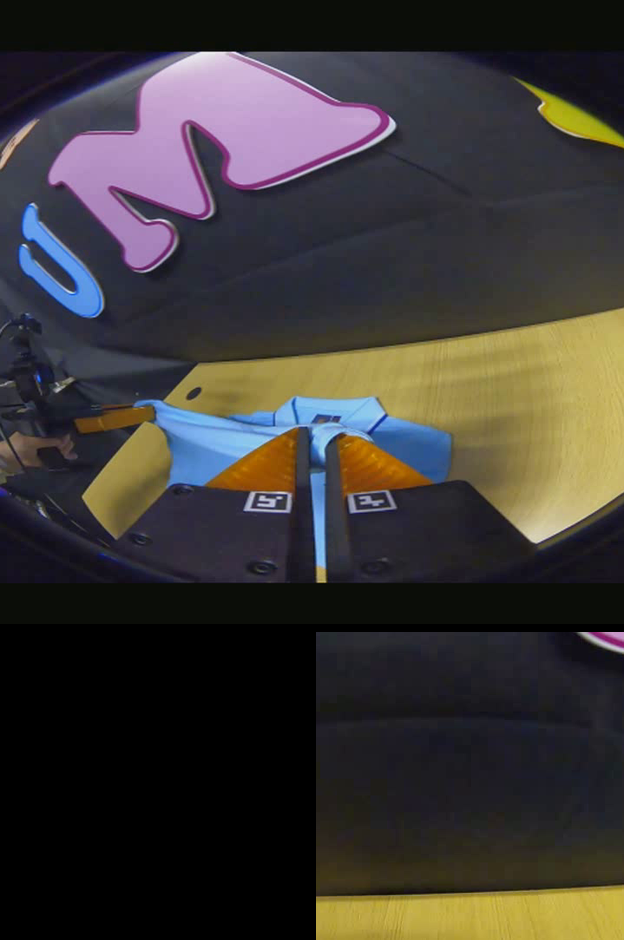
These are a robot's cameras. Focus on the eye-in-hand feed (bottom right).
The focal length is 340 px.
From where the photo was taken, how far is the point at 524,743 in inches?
9.68

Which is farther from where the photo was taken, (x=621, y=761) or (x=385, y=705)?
(x=621, y=761)

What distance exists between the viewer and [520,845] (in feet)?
1.055

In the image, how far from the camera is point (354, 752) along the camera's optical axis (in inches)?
9.47

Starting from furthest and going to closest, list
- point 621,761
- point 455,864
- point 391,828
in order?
point 455,864 → point 391,828 → point 621,761

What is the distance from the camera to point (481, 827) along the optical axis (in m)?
0.302

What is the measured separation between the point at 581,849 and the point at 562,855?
0.021 metres

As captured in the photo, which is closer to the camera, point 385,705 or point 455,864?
point 385,705

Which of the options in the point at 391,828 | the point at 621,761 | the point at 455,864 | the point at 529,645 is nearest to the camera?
the point at 529,645

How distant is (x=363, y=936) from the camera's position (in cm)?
32.7

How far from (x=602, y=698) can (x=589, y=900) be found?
283mm

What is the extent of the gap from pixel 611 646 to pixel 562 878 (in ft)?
0.943

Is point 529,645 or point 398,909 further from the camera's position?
point 398,909

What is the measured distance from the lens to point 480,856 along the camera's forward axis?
331mm

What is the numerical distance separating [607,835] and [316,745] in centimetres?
27.7

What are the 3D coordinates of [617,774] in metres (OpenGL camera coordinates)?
(0.120, 0.017, -0.266)

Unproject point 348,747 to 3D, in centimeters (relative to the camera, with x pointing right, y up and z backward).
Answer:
(-8.7, 3.6, -23.7)

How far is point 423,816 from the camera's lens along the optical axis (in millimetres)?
290

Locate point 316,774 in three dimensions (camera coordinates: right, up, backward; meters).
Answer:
(-0.119, 0.017, -0.249)

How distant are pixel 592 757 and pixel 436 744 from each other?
118mm

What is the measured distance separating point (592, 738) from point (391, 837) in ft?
0.656

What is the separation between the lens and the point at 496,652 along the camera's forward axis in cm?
20.1

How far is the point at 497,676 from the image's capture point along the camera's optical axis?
0.212 m
